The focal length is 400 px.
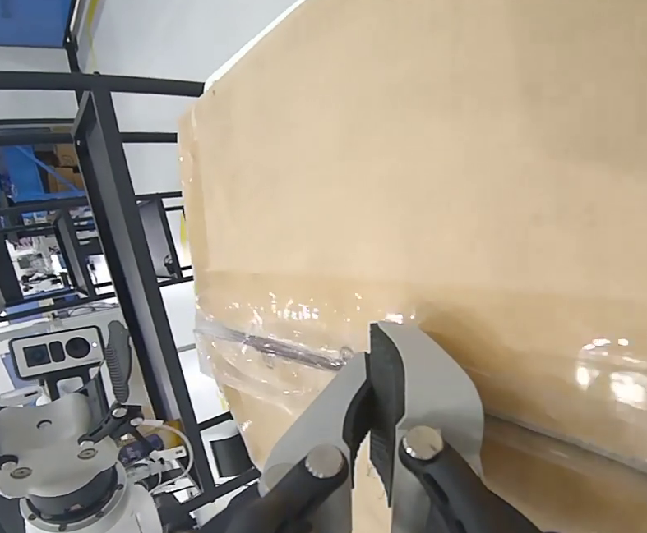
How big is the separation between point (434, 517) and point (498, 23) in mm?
108

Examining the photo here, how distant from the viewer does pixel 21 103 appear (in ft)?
10.266

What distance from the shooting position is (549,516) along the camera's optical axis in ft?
0.295

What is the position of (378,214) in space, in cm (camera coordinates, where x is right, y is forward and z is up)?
(1.7, 13.1, 1.5)

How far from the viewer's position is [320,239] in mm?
157

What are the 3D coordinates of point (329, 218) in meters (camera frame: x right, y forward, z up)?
(0.001, 0.152, 0.016)

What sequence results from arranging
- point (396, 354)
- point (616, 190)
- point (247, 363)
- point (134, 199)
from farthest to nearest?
1. point (134, 199)
2. point (247, 363)
3. point (396, 354)
4. point (616, 190)

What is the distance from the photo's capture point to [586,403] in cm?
7.9

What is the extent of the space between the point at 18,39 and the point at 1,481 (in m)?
3.808

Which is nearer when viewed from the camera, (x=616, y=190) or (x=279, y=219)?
(x=616, y=190)

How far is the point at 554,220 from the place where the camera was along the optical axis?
3.28 inches

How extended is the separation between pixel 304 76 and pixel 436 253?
8.5cm

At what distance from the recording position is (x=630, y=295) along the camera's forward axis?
7.0cm

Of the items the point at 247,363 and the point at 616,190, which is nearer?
the point at 616,190

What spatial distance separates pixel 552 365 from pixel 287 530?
0.068 meters

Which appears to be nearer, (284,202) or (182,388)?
(284,202)

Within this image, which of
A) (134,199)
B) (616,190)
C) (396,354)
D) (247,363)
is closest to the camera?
(616,190)

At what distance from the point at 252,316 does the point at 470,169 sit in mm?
146

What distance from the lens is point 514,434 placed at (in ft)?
0.319

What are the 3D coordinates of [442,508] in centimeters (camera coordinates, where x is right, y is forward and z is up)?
(2.1, 6.6, -4.5)

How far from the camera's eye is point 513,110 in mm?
90

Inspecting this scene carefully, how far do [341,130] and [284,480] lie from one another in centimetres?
10.9

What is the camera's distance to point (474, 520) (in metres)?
0.059
